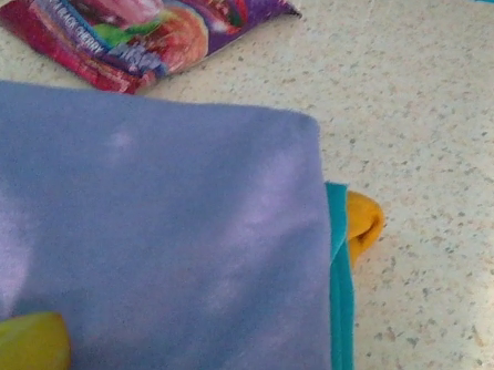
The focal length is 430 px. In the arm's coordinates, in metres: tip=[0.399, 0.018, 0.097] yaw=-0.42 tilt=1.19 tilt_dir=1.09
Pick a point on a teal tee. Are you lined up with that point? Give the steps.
Teal tee: at (341, 349)
Spot straight below the gripper: (275, 352)
Gap right in the picture ≈ 0.022 m
Gap up in the picture ≈ 0.010 m
Picture right, in the arm's axes = (cos(yaw), sin(yaw)) = (cos(-0.42), sin(-0.42)) = (0.913, -0.408)
Picture up, in the arm's axes = (-sin(yaw), cos(yaw)) = (0.408, 0.913)
Move = gap right * picture right + gap up * picture up = 0.022 * (0.913, -0.408) + 0.010 * (0.408, 0.913) = (0.024, 0.000) m
Goal = tip + move = (0.399, 0.018) + (0.024, 0.000) = (0.423, 0.018) m
Length of the move = sqrt(0.024^2 + 0.000^2) = 0.024 m
Lined up (within 0.02 m)? 0.024 >= 0.02, so no
